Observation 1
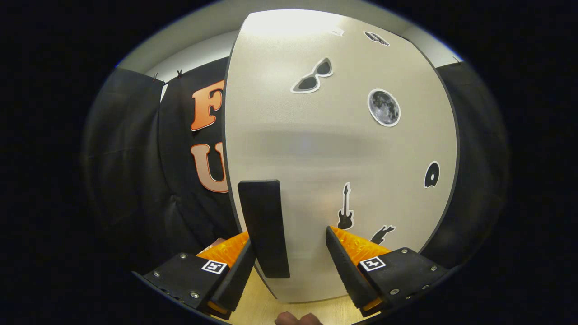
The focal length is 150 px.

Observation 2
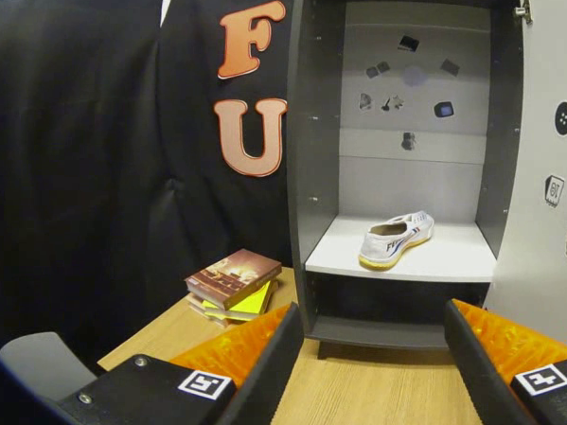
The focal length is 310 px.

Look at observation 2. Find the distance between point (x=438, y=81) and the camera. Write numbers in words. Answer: Five hundred seventy-five millimetres.
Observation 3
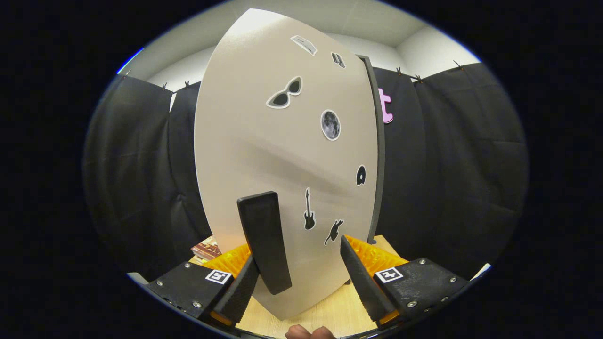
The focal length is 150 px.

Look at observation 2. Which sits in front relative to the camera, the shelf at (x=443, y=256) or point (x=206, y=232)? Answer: The shelf at (x=443, y=256).
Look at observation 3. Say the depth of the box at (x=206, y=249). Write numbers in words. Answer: Five hundred thirty-two millimetres.
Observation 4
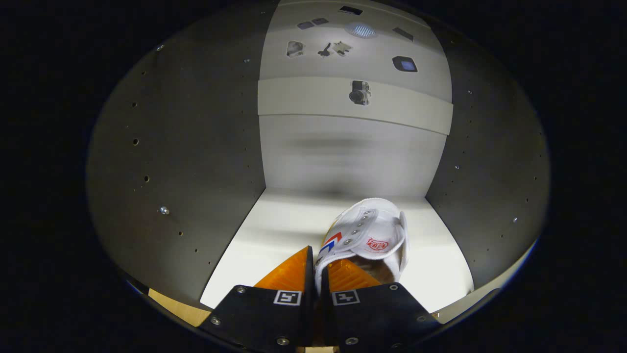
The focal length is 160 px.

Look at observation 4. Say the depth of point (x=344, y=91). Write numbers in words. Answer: Two hundred seven millimetres.
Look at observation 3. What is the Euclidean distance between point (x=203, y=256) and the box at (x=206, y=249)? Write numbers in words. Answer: Fifty-one millimetres.
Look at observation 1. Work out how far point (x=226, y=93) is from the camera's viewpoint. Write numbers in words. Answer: One hundred nineteen millimetres.
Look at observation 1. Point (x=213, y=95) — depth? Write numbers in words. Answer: Six hundred seventeen millimetres.
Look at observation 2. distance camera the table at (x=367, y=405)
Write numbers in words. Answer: Four hundred ninety-six millimetres.
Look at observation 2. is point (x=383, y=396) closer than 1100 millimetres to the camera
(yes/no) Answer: Yes.
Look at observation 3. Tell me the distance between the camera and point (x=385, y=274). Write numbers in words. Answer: Sixty-four millimetres.
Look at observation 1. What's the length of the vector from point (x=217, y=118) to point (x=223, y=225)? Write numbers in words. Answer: Six hundred ninety-three millimetres.
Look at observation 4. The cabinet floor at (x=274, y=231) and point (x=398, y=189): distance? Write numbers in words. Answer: Two hundred forty-four millimetres.
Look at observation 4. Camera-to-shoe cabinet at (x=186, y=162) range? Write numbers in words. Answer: One hundred six millimetres.
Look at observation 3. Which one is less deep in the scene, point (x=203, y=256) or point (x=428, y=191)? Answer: Point (x=203, y=256).
